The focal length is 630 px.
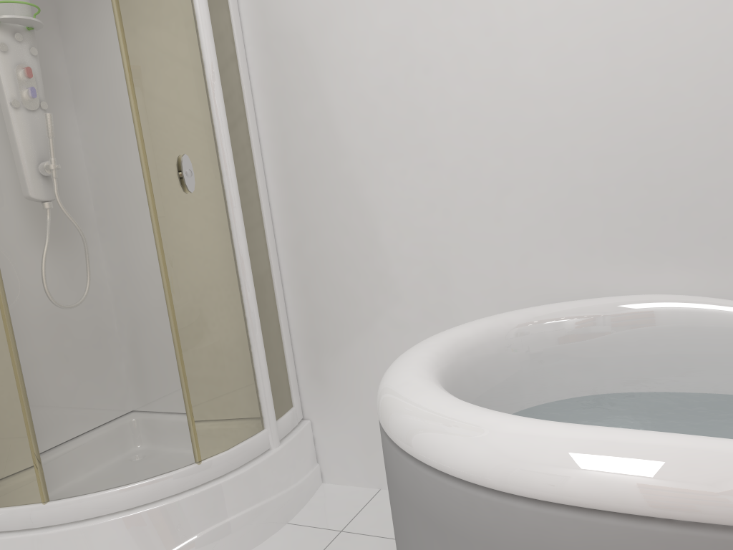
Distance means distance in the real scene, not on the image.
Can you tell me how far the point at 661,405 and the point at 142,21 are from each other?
5.33 feet

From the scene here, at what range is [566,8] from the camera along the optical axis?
5.36 feet

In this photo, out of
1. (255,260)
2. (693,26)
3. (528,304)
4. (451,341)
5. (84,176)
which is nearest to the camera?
(451,341)

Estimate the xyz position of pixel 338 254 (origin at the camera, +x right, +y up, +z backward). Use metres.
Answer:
(-0.09, 0.07, -2.07)

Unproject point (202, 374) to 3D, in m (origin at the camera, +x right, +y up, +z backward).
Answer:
(-0.47, -0.29, -1.82)

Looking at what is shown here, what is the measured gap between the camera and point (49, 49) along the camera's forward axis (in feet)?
7.94

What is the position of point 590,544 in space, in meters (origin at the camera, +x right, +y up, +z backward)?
(0.27, -0.33, -0.77)

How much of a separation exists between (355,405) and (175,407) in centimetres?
82

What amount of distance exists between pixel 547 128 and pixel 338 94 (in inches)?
25.8

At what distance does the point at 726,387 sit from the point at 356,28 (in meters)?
1.39

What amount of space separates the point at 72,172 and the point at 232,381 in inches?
46.3

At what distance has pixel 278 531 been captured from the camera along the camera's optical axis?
198 centimetres

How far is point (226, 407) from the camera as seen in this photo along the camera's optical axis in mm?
1882

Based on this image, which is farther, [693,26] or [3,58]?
[3,58]

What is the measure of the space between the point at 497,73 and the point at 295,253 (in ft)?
2.86

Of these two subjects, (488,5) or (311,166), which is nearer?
(488,5)

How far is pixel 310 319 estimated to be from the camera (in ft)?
7.13

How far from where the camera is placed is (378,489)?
85.2 inches

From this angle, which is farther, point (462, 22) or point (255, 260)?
point (255, 260)

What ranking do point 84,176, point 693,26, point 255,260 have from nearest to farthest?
point 693,26, point 255,260, point 84,176

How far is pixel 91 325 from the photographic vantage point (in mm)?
2504

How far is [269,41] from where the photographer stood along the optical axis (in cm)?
206

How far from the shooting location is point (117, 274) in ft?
8.37
